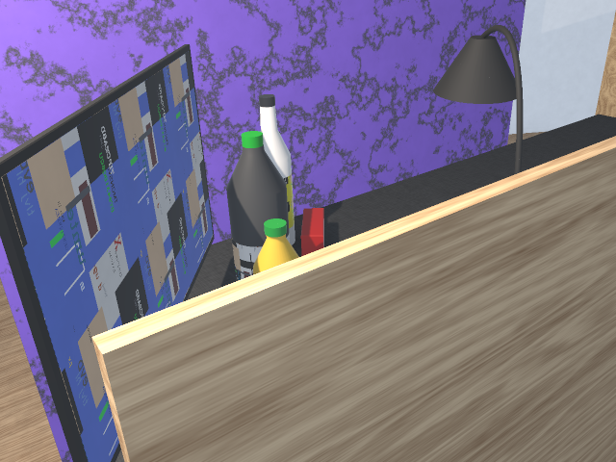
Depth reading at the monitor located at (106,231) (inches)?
21.9
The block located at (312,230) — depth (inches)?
42.0
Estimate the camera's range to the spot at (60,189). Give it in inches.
18.4
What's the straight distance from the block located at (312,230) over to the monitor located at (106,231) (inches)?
21.7
